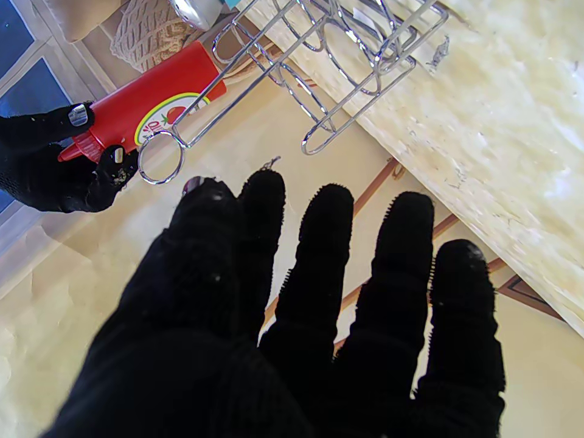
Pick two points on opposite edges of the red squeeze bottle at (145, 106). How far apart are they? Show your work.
True size ≈ 15.7 cm
Opposite edges: (58, 160), (214, 65)
Apparent size = sqrt((214 - 58)^2 + (160 - 65)^2) = 183 px
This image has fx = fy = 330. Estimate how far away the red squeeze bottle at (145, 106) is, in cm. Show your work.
Distance = focal length * true size / apparent size = 330 * 15.7 / 183 = 28.3 cm
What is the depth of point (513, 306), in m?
0.366
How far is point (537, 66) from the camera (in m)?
0.143
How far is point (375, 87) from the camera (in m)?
0.307
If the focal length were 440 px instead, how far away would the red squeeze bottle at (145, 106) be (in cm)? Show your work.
Distance = focal length * true size / apparent size = 440 * 15.7 / 183 = 37.7 cm
